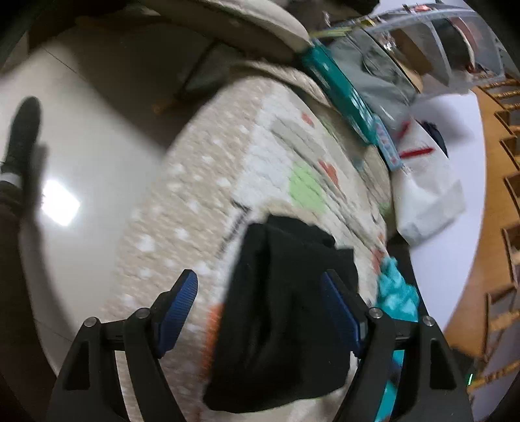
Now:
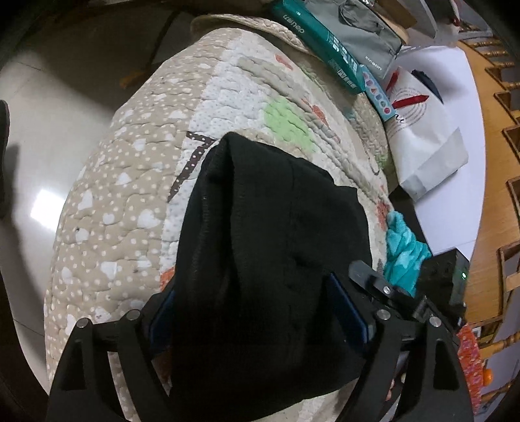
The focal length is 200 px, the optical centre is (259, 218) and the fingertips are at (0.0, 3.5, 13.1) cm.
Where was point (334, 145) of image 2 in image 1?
[341, 204]
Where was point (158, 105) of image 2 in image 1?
[206, 168]
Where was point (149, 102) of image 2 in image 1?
[198, 162]
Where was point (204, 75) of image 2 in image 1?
[244, 141]
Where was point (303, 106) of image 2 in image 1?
[320, 170]
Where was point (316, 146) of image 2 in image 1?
[326, 206]
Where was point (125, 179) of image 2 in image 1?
[183, 235]
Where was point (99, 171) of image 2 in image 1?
[158, 221]
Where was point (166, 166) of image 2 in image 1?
[216, 229]
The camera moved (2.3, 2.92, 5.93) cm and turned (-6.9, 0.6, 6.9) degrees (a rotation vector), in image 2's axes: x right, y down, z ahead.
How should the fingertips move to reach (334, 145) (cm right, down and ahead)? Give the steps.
Match in image 1: (341, 204)
Lens distortion: too large to triangulate
Depth ≈ 29.4 cm
Right of the camera ≈ 12.2 cm
Down from the camera ≈ -11.8 cm
From the fingertips = (right, down, depth) - fingertips = (12.2, -11.8, 29.4) - (0.0, 3.5, 13.1) = (12.2, -15.3, 16.3) cm
If I closed now, would that point be between the fingertips? no
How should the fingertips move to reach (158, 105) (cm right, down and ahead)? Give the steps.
Match in image 1: (206, 168)
Lens distortion: too large to triangulate
Depth ≈ 14.0 cm
Right of the camera ≈ -8.9 cm
Down from the camera ≈ -10.0 cm
From the fingertips = (right, down, depth) - fingertips = (-8.9, -10.0, 14.0) - (0.0, 3.5, 13.1) = (-8.9, -13.5, 0.9) cm
If I closed now, would that point be between the fingertips? no
